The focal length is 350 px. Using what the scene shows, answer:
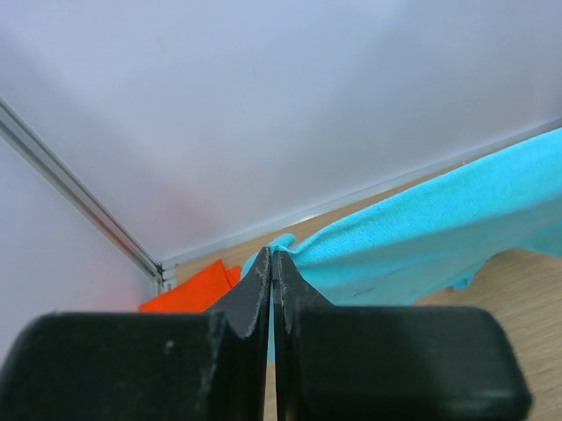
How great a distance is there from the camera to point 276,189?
31.52 inches

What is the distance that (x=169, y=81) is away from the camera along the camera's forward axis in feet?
1.838

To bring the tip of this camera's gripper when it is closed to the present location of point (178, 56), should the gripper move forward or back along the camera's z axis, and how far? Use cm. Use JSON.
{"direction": "forward", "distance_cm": 38.9}

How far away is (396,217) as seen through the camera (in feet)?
0.545

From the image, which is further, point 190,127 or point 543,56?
point 543,56

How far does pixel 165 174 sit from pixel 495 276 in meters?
0.683

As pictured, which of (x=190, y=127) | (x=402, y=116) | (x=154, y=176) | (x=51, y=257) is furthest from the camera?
(x=402, y=116)

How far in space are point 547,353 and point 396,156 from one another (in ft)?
1.581

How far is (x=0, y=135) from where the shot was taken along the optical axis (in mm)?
507

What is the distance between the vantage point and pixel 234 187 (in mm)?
762

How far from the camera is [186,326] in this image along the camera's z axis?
3.3cm

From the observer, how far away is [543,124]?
2.912 feet

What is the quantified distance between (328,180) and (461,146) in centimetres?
35.8

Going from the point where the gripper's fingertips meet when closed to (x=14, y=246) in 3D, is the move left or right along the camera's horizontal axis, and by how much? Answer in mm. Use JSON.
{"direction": "left", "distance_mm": 360}

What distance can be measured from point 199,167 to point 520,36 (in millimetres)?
692

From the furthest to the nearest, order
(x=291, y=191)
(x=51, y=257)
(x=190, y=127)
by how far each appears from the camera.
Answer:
(x=291, y=191), (x=190, y=127), (x=51, y=257)

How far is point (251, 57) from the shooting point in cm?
56.8

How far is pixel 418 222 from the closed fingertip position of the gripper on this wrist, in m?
0.073

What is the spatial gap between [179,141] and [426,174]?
59.9cm

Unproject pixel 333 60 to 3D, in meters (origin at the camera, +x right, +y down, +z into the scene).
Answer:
(0.091, -0.270, 0.611)

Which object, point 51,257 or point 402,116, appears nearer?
point 51,257

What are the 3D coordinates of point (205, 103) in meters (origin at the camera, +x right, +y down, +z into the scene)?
(-0.133, -0.191, 0.604)

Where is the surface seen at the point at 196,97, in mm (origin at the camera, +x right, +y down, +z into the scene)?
(-147, -197, 591)

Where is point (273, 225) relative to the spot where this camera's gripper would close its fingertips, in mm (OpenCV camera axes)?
(-17, 15, 713)

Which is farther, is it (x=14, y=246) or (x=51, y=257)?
(x=51, y=257)

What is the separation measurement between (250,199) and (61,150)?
0.383 m

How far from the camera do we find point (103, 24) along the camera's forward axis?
1.584 feet
